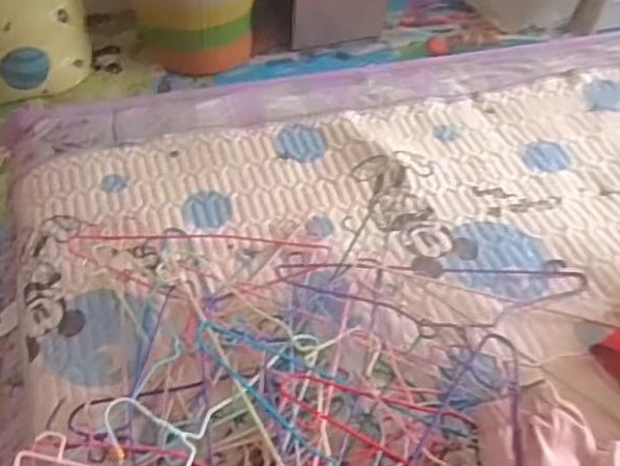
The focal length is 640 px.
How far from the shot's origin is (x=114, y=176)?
3.318 ft

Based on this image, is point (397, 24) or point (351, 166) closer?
point (351, 166)

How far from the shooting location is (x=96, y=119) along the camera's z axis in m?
1.109

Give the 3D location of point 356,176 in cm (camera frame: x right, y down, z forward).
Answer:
(6.9, -9.0, 107.3)

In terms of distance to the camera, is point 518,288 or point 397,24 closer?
point 518,288

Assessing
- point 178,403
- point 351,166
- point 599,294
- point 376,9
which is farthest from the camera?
point 376,9

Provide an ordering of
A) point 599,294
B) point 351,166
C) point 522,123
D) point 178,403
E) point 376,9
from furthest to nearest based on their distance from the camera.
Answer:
point 376,9 → point 522,123 → point 351,166 → point 599,294 → point 178,403

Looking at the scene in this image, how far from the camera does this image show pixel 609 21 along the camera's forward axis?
2.187 metres

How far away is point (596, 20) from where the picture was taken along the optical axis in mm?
2175

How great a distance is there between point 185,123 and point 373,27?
43.18 inches

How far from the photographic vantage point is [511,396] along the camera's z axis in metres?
0.769

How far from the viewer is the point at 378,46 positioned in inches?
80.54

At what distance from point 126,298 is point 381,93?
0.629m

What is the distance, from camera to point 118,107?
118.1 cm

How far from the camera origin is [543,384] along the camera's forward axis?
2.502 feet

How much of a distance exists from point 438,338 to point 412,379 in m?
0.069

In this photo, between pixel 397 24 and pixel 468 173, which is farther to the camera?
pixel 397 24

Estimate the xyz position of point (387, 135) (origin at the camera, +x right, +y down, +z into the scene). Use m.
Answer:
(0.124, -0.165, 1.137)

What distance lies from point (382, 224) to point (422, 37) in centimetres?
127.4

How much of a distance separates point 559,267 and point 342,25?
1.238 metres

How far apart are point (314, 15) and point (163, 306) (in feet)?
4.465

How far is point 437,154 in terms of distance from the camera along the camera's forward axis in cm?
112.6

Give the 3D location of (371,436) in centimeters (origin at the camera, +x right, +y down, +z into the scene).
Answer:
(6.7, 24.0, 77.3)
